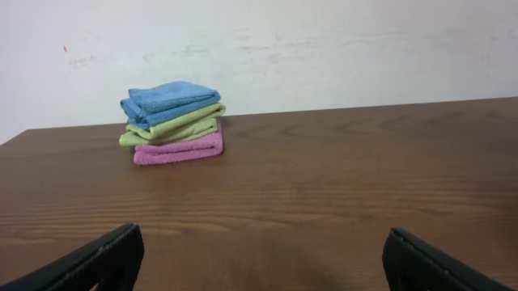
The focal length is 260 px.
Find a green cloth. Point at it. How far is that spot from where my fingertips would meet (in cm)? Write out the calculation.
Where the fingertips would meet: at (258, 239), depth ~ 9.5 cm
Green cloth: at (195, 124), depth ~ 48.4 cm
Forward = object depth - fingertip depth = 48.4 - 9.5 = 38.9 cm
Right of the fingertips ~ -12.0 cm
Down from the fingertips ~ -7.3 cm
Distance = sqrt(forward**2 + right**2 + down**2) = sqrt(38.9**2 + (-12.0)**2 + (-7.3)**2) = 41.4 cm
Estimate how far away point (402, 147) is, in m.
0.46
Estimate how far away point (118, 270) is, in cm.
8.2
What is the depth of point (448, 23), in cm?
57.5
